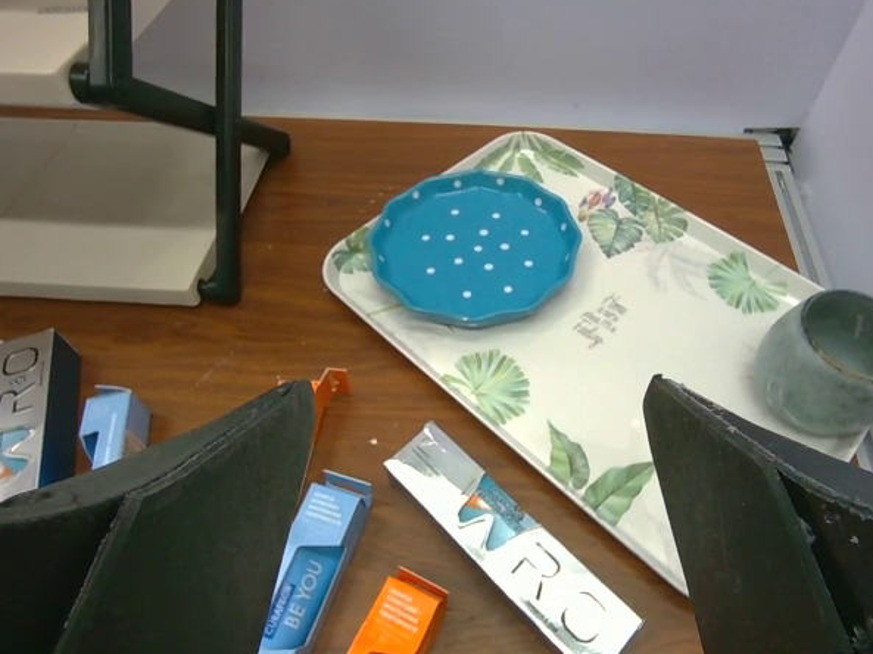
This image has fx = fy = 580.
1. How far must the arm move sideways so the gripper is aligned with the blue carton at <115, 419>?
A: left: 26.8 cm B: right: 26.8 cm
A: left: 26.8 cm
2. State the lateral offset of the orange carton at <398, 632> with respect to the gripper tips.
A: right: 4.9 cm B: left: 4.9 cm
B: left: 4.9 cm
3. Relative to the gripper, is the silver toothpaste carton at <577, 613> on the left?
A: Yes B: No
B: No
4. The blue carton at <115, 419>: how far in front of the fingers, along the direction the hand points?
A: 13.2 cm B: 6.4 cm C: 3.1 cm D: 27.1 cm
A: 13.2 cm
